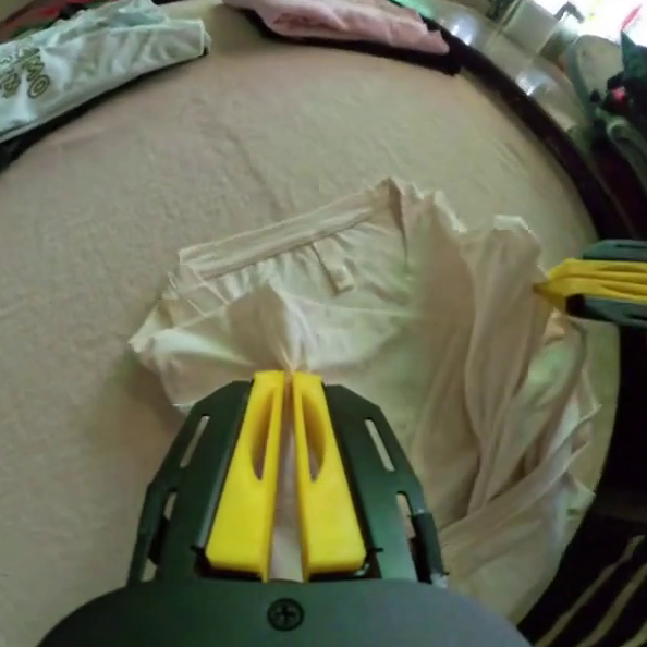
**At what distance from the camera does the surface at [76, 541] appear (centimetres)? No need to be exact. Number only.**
12

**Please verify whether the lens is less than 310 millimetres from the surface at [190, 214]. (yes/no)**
Yes

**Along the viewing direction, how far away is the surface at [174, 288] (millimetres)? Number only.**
188

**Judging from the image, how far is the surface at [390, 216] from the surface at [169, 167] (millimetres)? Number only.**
186

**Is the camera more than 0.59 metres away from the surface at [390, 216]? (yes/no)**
No

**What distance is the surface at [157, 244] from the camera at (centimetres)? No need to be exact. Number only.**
20

